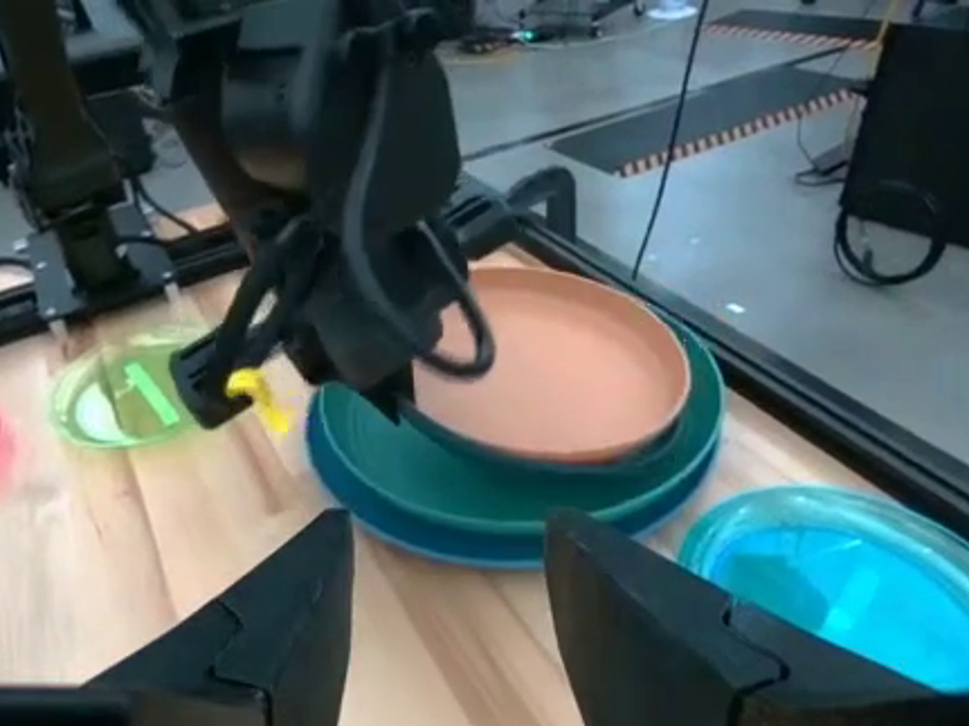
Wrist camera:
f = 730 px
**Question:** Which image half, right or left, should the arm drop a lid in so it shares a side with the blue plate @ (x=828, y=554)?
**Answer:** Right

**Question:** If an object at the centre and the blue plate @ (x=828, y=554) were listed from left to right, would the blue plate @ (x=828, y=554) be listed before or after the centre object?
**Answer:** After

